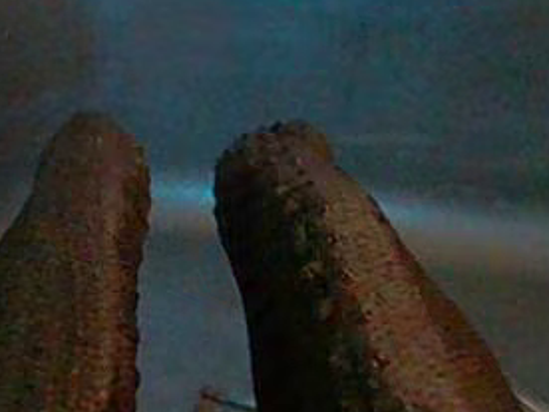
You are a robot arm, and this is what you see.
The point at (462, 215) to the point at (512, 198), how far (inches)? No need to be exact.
About 1 in apart.
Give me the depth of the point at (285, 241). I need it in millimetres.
Depth: 80 mm.
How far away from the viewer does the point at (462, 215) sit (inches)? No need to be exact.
About 17 in from the camera.
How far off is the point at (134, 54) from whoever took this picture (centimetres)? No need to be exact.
It's 40 cm away.
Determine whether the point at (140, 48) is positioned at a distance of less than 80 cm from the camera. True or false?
True.
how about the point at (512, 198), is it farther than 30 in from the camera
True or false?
False.
